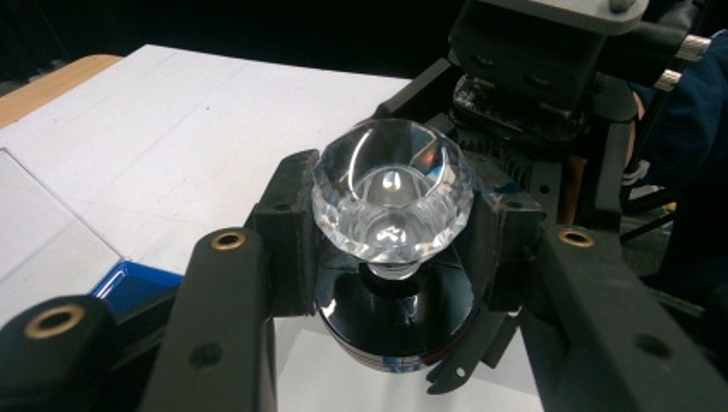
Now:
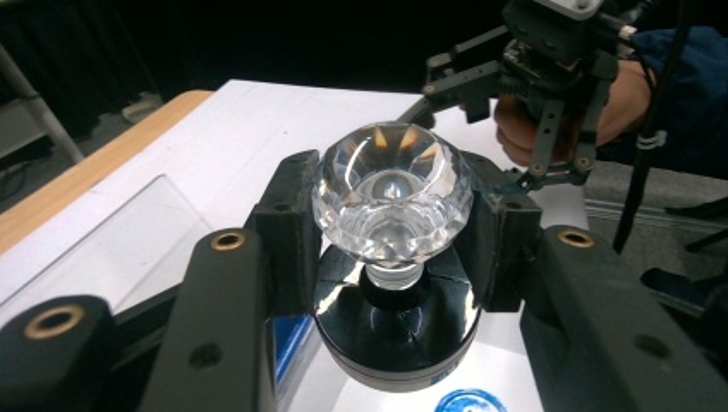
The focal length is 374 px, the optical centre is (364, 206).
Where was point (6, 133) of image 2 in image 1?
out of view
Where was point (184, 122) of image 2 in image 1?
[80, 90]
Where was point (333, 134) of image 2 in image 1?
[265, 113]
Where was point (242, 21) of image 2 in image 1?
out of view
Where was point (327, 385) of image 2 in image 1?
out of view
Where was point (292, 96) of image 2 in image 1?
[220, 68]
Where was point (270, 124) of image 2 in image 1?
[190, 98]
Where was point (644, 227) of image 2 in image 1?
hidden
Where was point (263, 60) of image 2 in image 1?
[196, 32]
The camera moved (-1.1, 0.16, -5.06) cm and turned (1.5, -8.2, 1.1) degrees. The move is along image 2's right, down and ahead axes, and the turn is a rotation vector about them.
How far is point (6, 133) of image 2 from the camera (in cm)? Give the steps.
In image 1: out of view, so can't triangulate
Depth ≈ 139.4 cm
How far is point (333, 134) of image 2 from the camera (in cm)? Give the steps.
In image 1: (265, 113)
Lens distortion: small
Without the rotation = (265, 113) rotated by (-1.5, 8.2, -1.1) degrees = (319, 127)
Parallax in x = 319 - 333 = -14 px
Pixels from centre = 319 - 364 = -45 px
Depth = (focal length * move right - pixels from centre * move ahead) / parallax = (374 * (-1.1) - (-45) * (-5.06)) / (-14) = (-411.4 - 227.7) / (-14) = -639.1 / (-14) = 45.6 cm
